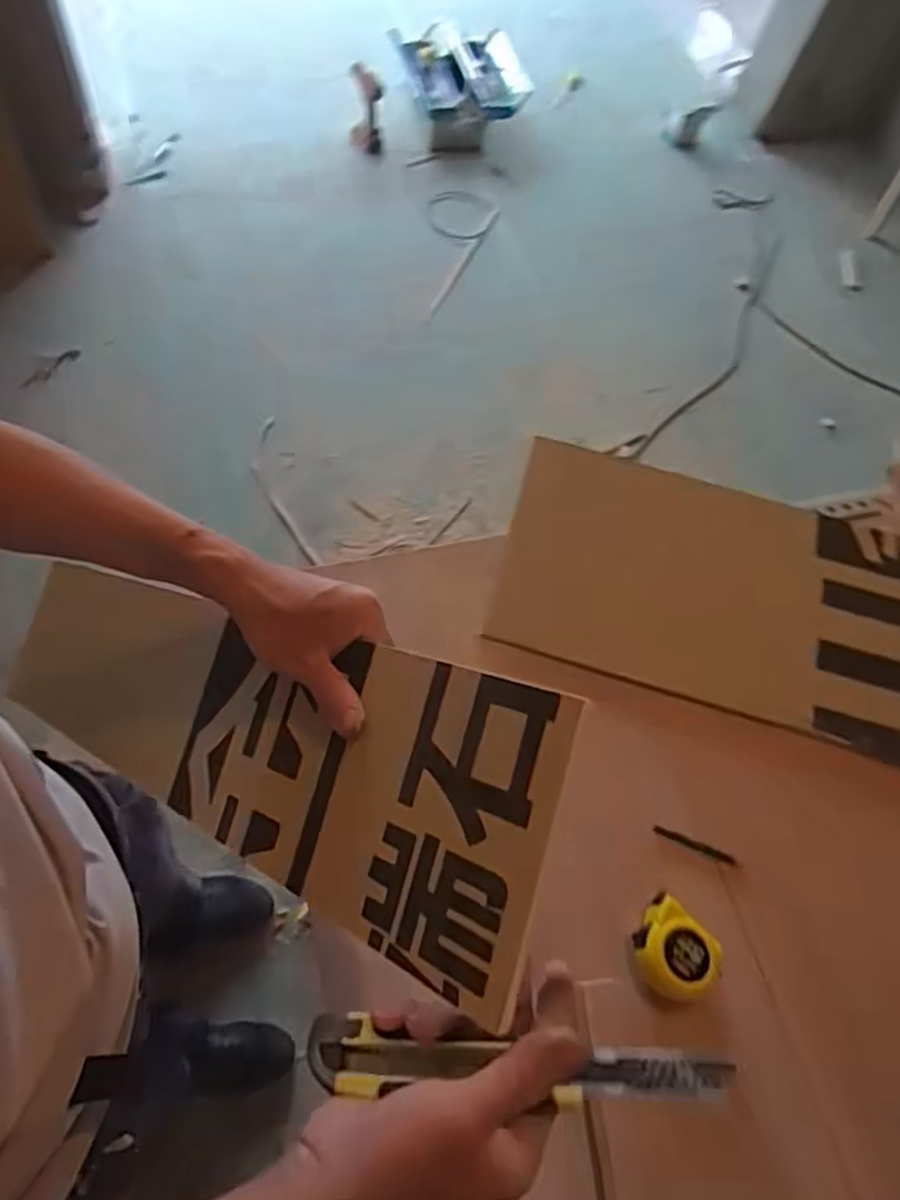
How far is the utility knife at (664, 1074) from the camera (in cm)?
34.5
